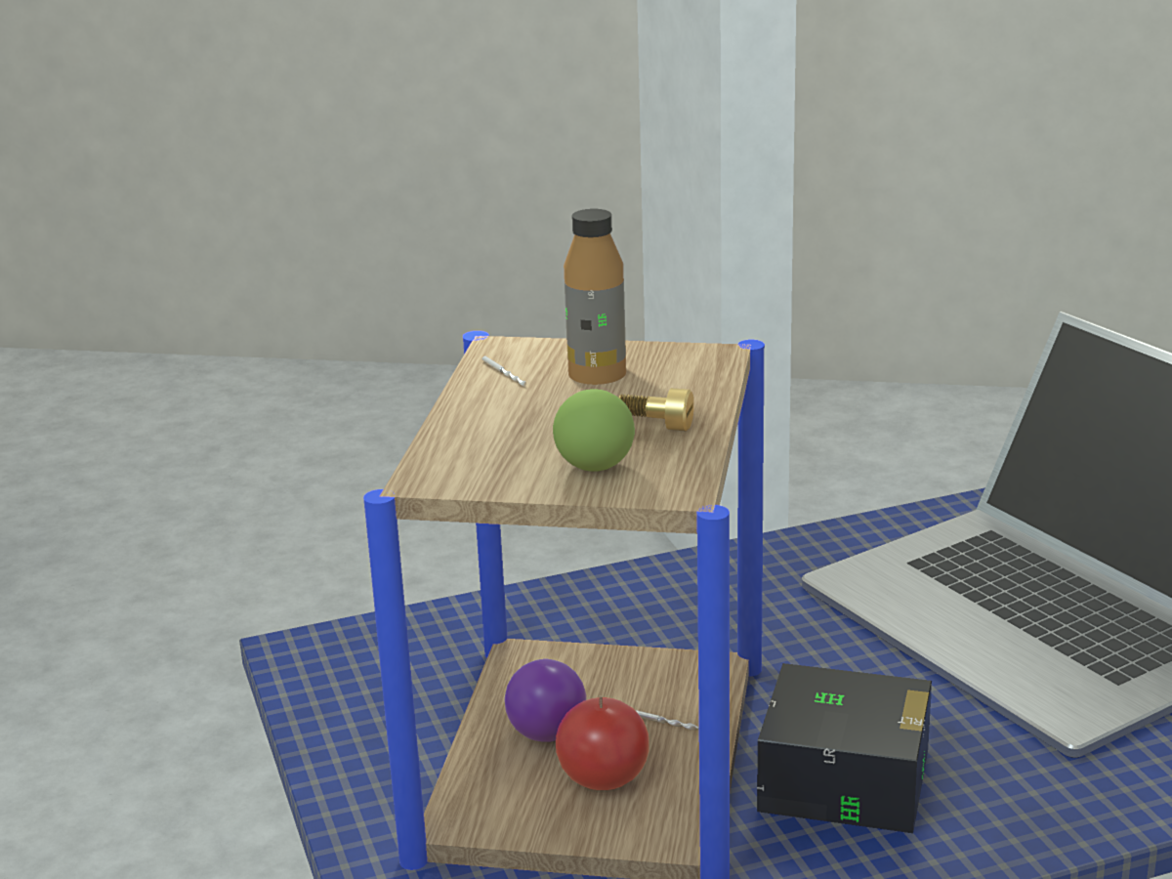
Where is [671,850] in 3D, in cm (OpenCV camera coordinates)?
(6.3, 30.5, 131.6)

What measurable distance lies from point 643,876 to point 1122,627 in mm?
538

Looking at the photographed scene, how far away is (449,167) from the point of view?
405.2 cm

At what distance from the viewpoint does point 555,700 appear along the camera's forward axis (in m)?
1.41

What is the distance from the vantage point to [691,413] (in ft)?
4.24

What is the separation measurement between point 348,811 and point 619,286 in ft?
1.52

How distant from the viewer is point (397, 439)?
3.89m

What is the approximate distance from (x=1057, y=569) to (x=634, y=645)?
1.359 ft

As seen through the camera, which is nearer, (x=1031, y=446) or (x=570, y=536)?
(x=1031, y=446)

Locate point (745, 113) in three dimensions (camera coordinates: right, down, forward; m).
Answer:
(0.255, -0.521, 2.838)

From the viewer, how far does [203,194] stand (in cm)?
419.3

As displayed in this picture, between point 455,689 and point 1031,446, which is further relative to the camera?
point 1031,446

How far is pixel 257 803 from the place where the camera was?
2714 mm

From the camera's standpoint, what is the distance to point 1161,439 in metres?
1.65

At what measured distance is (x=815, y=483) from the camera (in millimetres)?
3626

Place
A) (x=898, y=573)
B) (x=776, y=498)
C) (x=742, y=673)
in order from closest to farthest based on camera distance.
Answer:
(x=742, y=673) → (x=898, y=573) → (x=776, y=498)

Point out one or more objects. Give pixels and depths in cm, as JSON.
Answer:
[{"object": "bolt", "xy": [664, 407], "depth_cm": 128.2}, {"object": "ball", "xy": [542, 697], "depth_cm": 141.0}]

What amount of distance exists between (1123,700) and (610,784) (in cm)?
44.8
